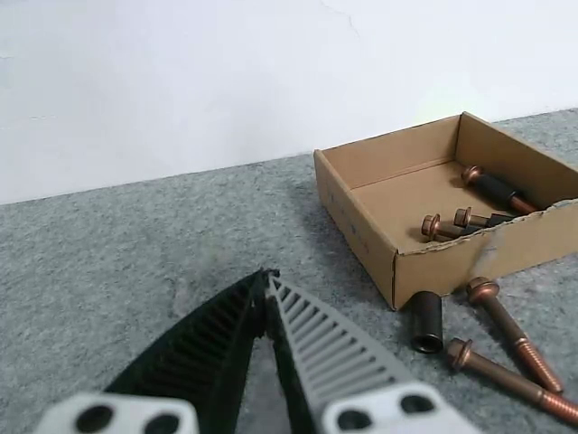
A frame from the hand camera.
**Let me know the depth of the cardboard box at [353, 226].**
Roughly 0.299 meters.

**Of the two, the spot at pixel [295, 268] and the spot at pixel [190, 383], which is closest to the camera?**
The spot at pixel [190, 383].

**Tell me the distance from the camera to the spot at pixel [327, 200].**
Roughly 0.353 meters.

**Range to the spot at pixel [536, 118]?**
Roughly 0.454 meters.

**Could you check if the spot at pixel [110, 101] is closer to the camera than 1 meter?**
Yes.

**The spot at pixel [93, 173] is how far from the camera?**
Roughly 0.470 meters.

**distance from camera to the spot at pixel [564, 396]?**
Roughly 0.205 meters.

